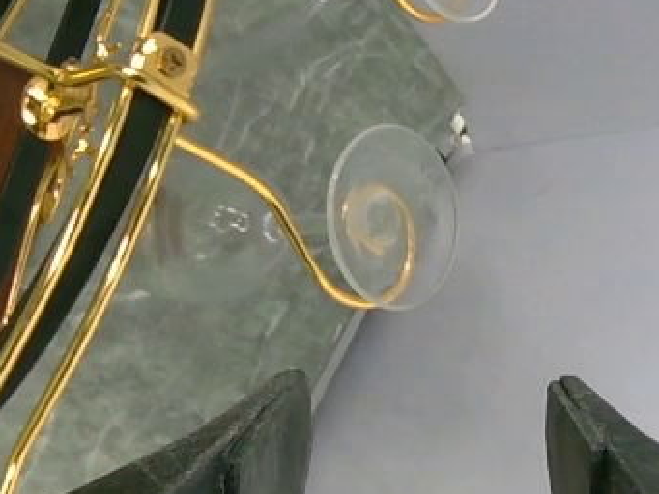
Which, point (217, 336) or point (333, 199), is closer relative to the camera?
point (333, 199)

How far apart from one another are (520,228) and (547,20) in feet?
0.566

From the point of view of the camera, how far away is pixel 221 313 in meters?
0.559

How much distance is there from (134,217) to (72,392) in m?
0.312

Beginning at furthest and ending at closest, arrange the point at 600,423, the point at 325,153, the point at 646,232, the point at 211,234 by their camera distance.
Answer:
the point at 325,153 → the point at 646,232 → the point at 211,234 → the point at 600,423

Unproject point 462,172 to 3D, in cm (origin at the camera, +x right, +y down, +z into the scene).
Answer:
(13.3, -7.4, 75.0)

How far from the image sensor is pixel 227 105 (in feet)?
1.874

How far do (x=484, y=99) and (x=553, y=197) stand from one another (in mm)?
130

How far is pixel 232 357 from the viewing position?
0.563 meters

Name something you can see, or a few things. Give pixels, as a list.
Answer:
- wine glass rack (116, 89)

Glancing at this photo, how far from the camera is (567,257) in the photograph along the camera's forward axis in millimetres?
585

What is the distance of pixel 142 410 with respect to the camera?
0.518m

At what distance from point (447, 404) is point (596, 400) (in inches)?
18.18

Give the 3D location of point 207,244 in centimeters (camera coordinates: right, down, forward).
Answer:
(-6.7, -0.1, 44.9)

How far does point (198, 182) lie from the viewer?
0.437 metres

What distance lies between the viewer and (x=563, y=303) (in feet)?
1.827

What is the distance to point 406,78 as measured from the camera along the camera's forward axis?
692 millimetres

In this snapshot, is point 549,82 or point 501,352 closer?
point 501,352
